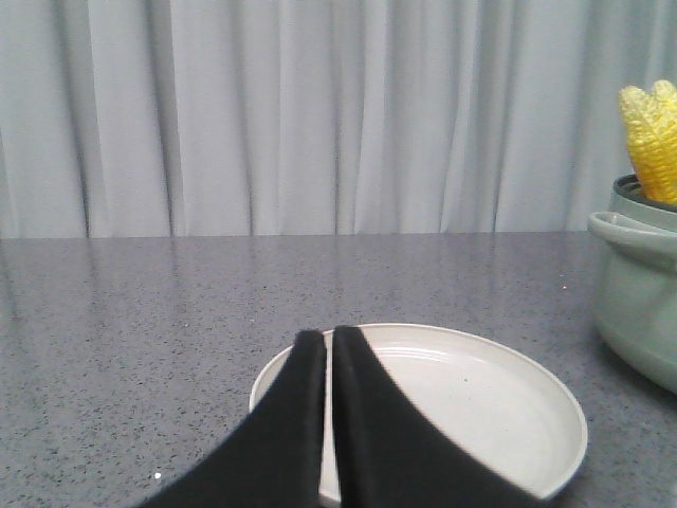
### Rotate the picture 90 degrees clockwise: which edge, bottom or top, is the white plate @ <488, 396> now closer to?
Bottom

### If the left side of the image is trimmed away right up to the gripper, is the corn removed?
No

